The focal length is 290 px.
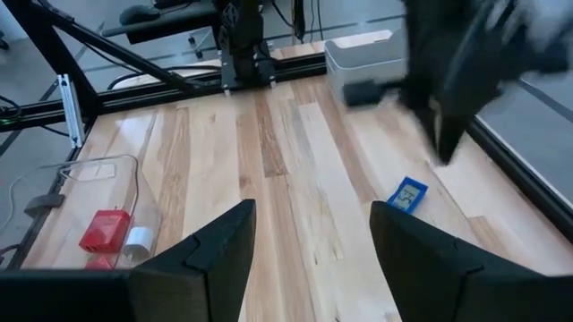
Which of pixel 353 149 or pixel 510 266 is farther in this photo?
pixel 353 149

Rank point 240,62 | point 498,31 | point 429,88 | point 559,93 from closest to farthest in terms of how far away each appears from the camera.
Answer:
1. point 498,31
2. point 429,88
3. point 240,62
4. point 559,93

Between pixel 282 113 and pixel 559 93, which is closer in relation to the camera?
pixel 282 113

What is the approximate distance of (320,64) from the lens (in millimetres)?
691

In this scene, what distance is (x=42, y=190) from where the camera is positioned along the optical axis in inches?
20.20

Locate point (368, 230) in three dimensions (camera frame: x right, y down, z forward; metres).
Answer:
(0.111, 0.091, 0.394)

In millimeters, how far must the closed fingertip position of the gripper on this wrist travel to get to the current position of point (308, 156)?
399

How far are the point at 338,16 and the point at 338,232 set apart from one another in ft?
10.747

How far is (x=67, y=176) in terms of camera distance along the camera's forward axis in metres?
0.533

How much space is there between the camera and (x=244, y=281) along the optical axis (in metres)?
0.090

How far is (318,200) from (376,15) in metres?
3.250

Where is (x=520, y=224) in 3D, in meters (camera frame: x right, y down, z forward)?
(0.306, 0.079, 0.376)

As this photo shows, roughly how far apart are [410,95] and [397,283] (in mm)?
225

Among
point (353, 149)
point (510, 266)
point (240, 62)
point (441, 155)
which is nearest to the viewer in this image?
point (510, 266)

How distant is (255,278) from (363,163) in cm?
24.9

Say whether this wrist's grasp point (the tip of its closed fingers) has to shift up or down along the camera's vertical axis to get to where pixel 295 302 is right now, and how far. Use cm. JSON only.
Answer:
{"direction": "down", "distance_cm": 14.5}

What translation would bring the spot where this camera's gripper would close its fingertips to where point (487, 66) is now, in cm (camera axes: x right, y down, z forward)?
(13.5, -8.9, 9.9)

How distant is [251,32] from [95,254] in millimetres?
476

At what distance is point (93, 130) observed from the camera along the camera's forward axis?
2.073 ft

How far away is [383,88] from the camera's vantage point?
268 mm

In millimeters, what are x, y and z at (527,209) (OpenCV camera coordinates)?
(326, 63, 389)

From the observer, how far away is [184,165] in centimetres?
52.3

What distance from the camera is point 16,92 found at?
2.724 metres

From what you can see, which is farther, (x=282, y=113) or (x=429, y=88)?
(x=282, y=113)

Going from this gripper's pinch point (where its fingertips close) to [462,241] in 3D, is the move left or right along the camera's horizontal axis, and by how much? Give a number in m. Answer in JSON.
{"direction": "right", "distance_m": 0.034}

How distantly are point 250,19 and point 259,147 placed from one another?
25.2 centimetres

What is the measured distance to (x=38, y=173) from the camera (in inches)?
21.53
